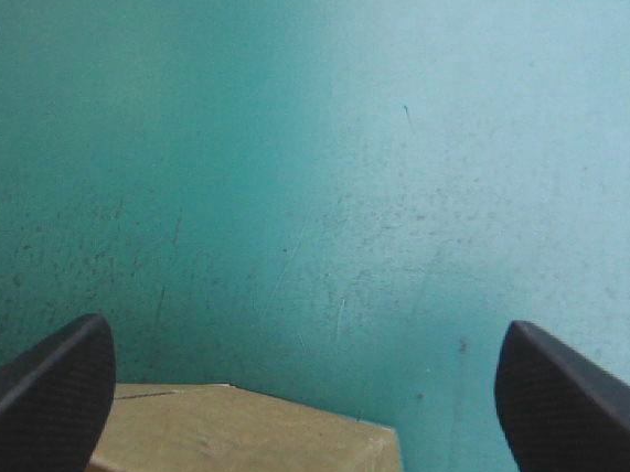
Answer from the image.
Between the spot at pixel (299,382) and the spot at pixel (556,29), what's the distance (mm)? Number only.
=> 259
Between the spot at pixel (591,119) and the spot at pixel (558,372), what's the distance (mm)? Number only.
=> 256
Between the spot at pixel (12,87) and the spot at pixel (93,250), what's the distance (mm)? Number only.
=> 154
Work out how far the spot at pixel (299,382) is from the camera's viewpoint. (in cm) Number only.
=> 33.5
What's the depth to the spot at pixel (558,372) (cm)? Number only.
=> 9.9
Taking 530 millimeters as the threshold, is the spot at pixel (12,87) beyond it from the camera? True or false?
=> false
